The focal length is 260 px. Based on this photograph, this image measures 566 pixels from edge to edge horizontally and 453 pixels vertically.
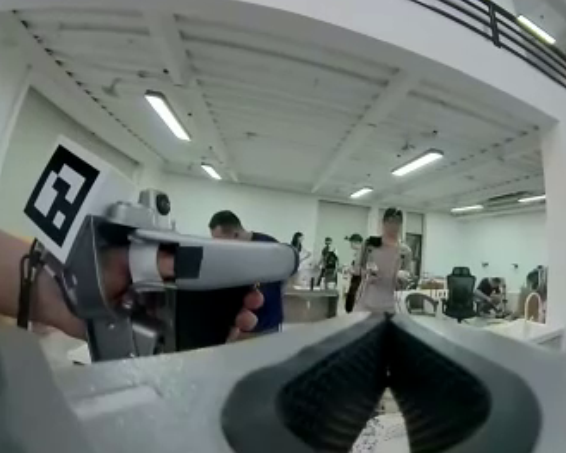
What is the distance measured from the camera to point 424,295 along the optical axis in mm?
3826

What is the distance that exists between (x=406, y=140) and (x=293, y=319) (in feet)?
9.83

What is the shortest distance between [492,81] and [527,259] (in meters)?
4.71

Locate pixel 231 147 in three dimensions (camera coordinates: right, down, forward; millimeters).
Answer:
(-925, -1315, 4545)

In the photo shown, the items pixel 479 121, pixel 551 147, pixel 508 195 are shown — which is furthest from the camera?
pixel 508 195

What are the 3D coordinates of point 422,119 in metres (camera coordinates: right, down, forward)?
(1.460, -1.171, 2.387)

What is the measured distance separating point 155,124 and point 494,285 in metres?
6.78

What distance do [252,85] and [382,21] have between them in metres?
1.57

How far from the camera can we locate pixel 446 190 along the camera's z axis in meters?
4.58

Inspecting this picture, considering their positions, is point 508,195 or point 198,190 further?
point 198,190

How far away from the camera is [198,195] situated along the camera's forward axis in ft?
20.49

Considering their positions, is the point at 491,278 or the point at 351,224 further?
the point at 351,224

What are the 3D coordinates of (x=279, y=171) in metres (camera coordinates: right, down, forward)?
(-0.101, -1.131, 5.510)

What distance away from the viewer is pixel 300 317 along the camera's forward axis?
3.87 metres

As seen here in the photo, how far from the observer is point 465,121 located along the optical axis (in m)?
2.17

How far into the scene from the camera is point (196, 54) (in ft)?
7.04

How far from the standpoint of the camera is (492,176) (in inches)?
139.02

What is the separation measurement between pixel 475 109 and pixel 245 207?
16.801ft

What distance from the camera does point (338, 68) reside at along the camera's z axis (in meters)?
1.93

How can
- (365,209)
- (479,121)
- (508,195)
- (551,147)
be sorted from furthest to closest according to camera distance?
(365,209)
(508,195)
(479,121)
(551,147)

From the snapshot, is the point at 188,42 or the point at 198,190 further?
the point at 198,190

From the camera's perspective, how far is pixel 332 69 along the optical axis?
6.500 feet

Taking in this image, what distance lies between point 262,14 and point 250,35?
558 mm
